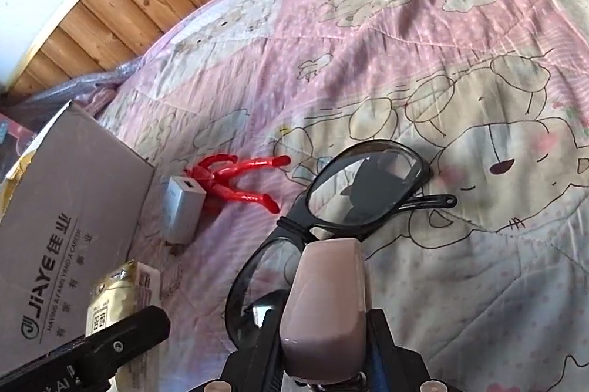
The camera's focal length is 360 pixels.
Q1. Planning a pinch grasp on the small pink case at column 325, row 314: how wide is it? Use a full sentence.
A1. The width of the small pink case at column 325, row 314 is 2.6 cm.

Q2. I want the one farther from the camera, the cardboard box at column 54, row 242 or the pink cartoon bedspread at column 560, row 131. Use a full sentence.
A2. Of the cardboard box at column 54, row 242 and the pink cartoon bedspread at column 560, row 131, the more distant from the viewpoint is the cardboard box.

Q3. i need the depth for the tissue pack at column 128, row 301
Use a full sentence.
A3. The tissue pack at column 128, row 301 appears at a camera distance of 16.3 cm.

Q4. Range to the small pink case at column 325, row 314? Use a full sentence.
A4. The small pink case at column 325, row 314 lies at roughly 10.6 cm from the camera.

